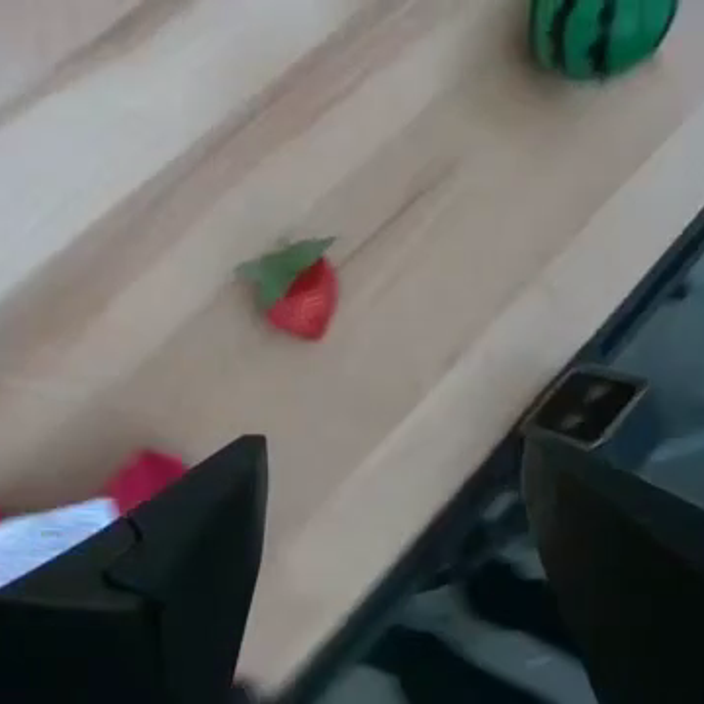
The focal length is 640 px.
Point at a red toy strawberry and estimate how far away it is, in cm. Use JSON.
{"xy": [292, 276], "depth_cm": 22.5}
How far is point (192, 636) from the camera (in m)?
0.069
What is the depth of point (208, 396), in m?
0.243
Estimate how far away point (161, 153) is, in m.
0.232
